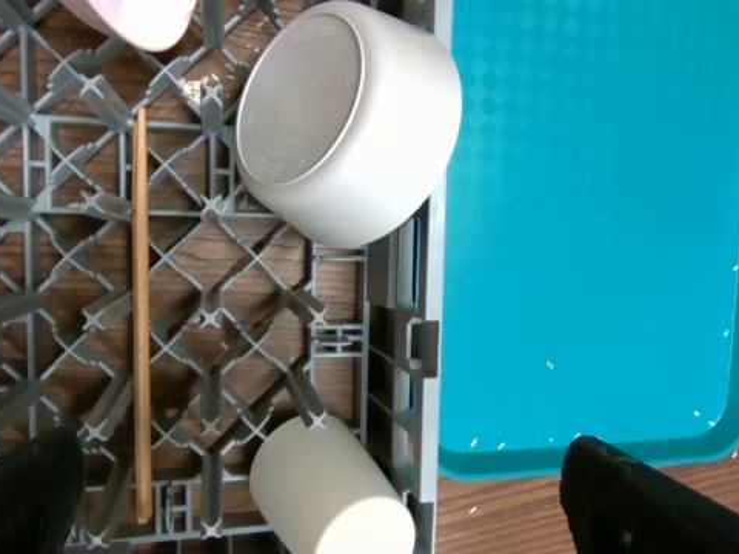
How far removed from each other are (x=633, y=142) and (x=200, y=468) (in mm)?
391

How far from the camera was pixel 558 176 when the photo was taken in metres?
0.380

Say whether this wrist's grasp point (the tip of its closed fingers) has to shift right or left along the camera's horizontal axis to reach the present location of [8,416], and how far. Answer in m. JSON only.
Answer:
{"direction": "left", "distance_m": 0.168}

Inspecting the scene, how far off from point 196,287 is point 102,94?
0.132m

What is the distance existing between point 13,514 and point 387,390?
25.2cm

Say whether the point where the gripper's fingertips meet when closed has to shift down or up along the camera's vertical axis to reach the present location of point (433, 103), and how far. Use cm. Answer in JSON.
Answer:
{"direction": "up", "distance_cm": 10.7}

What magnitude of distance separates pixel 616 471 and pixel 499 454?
1.052ft

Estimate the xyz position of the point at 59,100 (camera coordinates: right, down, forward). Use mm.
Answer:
(-176, -100, 268)

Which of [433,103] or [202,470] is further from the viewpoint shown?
[202,470]

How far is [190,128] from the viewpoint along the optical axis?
0.954 ft

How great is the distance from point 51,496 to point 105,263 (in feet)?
0.795

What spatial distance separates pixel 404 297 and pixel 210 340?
0.129 meters

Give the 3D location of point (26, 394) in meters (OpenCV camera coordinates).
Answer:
(-0.185, 0.064, 0.253)

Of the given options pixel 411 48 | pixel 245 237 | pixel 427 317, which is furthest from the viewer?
pixel 245 237

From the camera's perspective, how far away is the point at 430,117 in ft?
0.699

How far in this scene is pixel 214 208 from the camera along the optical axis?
294mm

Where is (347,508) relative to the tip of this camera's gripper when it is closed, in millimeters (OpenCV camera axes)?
(-1, 77, 143)

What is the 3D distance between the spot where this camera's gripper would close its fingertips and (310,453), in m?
0.192

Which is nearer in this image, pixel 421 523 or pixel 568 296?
pixel 421 523

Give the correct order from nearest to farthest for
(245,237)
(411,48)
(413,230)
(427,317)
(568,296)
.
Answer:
1. (411,48)
2. (427,317)
3. (413,230)
4. (245,237)
5. (568,296)

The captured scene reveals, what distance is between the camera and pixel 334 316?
13.32 inches

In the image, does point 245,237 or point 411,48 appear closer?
point 411,48

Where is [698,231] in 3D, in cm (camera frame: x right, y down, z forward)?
(26.2, -3.6, 42.2)

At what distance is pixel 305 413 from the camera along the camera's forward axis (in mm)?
255

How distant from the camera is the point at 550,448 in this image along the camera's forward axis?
0.395 meters

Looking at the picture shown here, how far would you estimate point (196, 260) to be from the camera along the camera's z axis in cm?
31.0

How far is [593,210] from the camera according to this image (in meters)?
0.392
